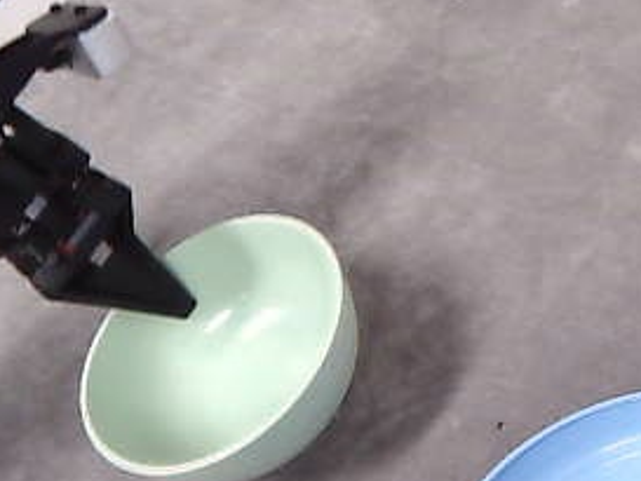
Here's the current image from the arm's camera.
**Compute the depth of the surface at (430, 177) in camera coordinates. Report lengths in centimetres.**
Around 58.7 centimetres.

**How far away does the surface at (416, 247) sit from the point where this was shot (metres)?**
Around 0.555 metres.

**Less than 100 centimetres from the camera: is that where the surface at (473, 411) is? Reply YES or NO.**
YES.

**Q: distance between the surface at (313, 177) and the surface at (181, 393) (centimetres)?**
Around 16.5 centimetres.

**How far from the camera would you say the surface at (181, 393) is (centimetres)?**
Around 52.4 centimetres.

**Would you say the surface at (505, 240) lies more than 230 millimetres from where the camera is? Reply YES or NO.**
YES.

